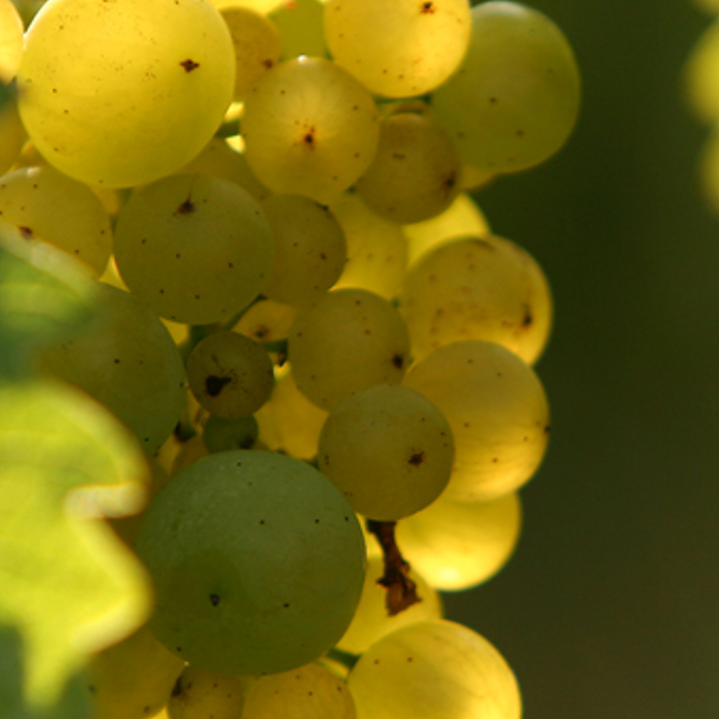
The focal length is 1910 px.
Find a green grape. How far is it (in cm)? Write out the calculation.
Position in the image: (251, 563)
Opposite edges: (242, 450), (257, 673)
Size in the image = √((257 − 242)² + (673 − 450)²) = 224 px
Real size ≈ 1.4 cm
Distance from the camera = focal length × real size ÷ size in the image = 1910 × 1.4 ÷ 224 = 11.9 cm
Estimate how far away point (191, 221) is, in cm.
13.1
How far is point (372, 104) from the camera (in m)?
0.142
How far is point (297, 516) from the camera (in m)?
0.124
